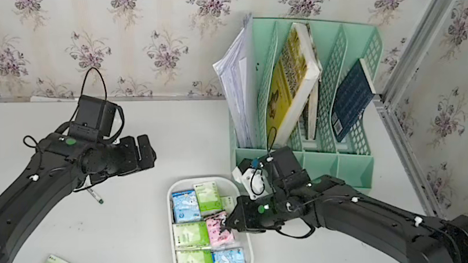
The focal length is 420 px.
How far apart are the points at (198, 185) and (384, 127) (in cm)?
59.1
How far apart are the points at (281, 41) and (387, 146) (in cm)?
40.8
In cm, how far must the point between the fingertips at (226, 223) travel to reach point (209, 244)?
5.5
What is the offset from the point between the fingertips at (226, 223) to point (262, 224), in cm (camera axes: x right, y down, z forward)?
5.7, -1.9, -9.8
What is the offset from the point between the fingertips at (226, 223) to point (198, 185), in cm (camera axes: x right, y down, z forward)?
-5.6, -7.3, 7.1
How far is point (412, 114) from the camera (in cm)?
119.3
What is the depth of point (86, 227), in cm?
96.8
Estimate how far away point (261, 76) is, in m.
1.15
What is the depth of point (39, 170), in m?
0.57
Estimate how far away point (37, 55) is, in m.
1.15
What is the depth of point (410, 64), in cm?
115.6
